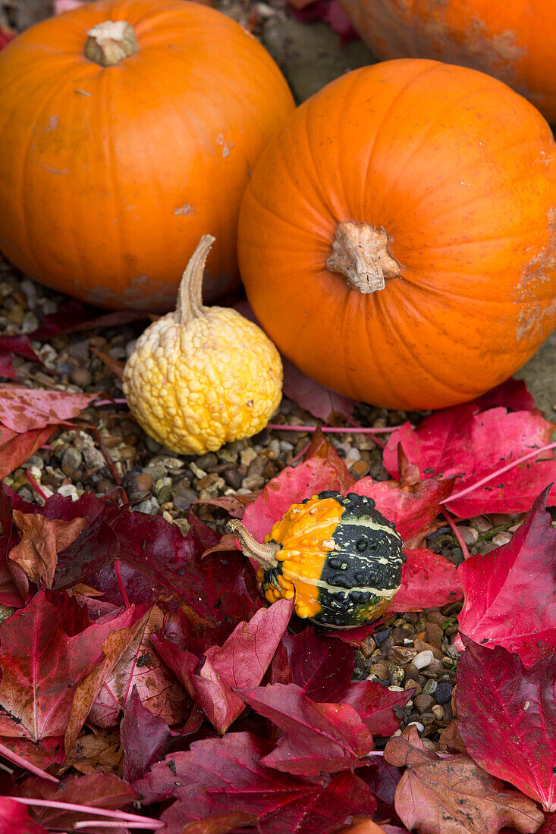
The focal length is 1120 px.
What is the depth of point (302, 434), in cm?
76.5
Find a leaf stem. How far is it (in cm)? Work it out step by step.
Pixel: (91, 810)
Edge pixels: (7, 797), (163, 823)
Apparent size = sqrt((163 - 7)^2 + (823 - 797)^2) = 158 px
True size: about 7.3 cm
Depth = focal length * true size / apparent size = 1120 * 7.3 / 158 = 51.7 cm
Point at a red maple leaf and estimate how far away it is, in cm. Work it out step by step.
Pixel: (230, 663)
Edge pixels: (191, 694), (291, 611)
Apparent size = sqrt((291 - 191)^2 + (694 - 611)^2) = 130 px
True size: about 6.5 cm
Depth = focal length * true size / apparent size = 1120 * 6.5 / 130 = 56.0 cm
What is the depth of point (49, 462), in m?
0.729
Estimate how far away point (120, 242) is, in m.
0.759
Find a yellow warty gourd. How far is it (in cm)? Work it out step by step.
Pixel: (202, 371)
Edge pixels: (202, 238), (202, 453)
Apparent size = 453 - 238 = 215 px
True size: about 13.3 cm
Depth = focal length * true size / apparent size = 1120 * 13.3 / 215 = 69.3 cm
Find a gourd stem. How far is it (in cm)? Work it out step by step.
Pixel: (193, 283)
Edge pixels: (183, 324), (205, 234)
Apparent size = sqrt((205 - 183)^2 + (324 - 234)^2) = 93 px
True size: about 5.7 cm
Depth = focal length * true size / apparent size = 1120 * 5.7 / 93 = 68.6 cm
